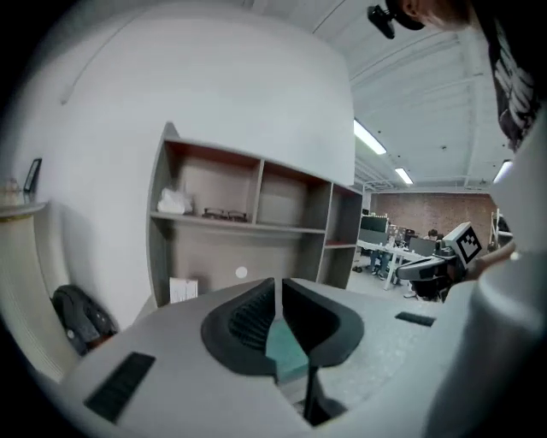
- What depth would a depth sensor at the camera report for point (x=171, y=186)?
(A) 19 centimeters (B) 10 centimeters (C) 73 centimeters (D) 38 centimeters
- (D)
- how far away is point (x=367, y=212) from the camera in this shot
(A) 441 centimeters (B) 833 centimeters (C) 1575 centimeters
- (A)
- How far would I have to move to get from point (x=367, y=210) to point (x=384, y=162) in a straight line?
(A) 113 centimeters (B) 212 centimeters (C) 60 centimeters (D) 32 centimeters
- (B)
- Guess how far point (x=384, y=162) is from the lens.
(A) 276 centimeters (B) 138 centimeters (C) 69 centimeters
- (A)
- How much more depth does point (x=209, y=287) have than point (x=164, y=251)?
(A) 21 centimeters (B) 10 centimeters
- (B)
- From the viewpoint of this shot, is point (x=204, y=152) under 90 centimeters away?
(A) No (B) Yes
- (B)
